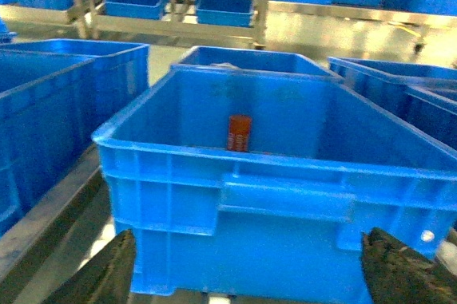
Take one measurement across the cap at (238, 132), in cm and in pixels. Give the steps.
True size ≈ 4.1 cm
Endpoints: (229, 132), (249, 133)
Apparent size = sqrt((249 - 229)^2 + (133 - 132)^2) = 20 px
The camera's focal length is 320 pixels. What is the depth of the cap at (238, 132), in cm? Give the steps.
Depth = focal length * true size / apparent size = 320 * 4.1 / 20 = 65.6 cm
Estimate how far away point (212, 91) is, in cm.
63.2
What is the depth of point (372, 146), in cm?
42.6
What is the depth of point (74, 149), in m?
0.583
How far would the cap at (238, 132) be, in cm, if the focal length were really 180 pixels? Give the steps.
Depth = focal length * true size / apparent size = 180 * 4.1 / 20 = 36.9 cm
